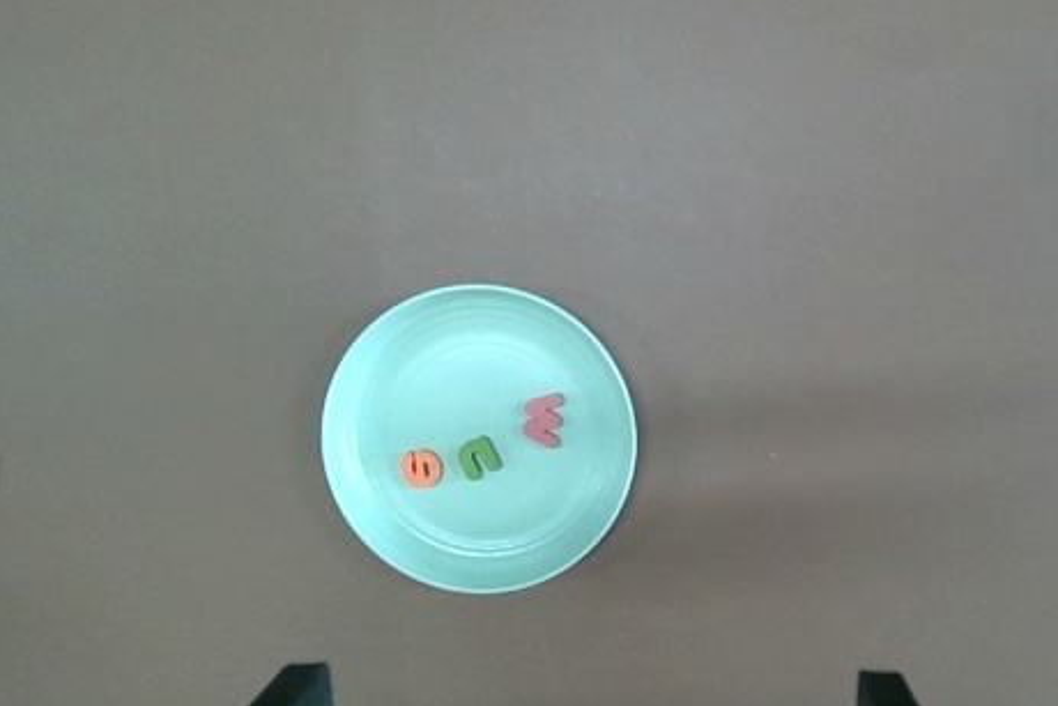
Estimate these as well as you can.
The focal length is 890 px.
Q1. I need the width of the green plate located at (447, 532).
A1. 20.0cm

Q2. How far back from the lens is the green plate located at (447, 532)?
A2. 58.3cm

